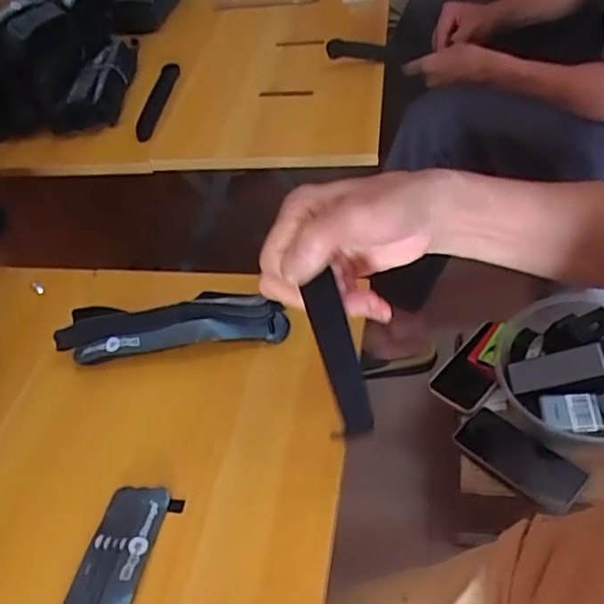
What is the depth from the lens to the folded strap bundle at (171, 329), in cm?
54.8
